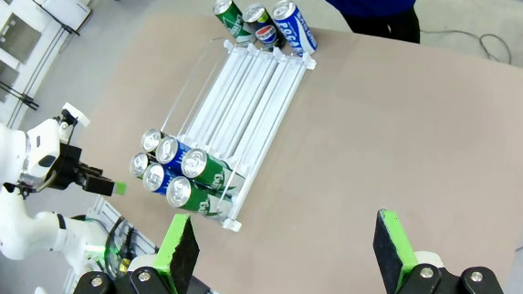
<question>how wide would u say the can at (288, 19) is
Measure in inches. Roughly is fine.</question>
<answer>2</answer>
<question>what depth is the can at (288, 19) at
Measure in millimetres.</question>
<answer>621</answer>
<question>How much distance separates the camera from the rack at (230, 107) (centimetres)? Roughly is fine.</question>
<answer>73</answer>
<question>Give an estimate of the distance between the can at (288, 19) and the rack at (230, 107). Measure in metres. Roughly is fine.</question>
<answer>0.24</answer>
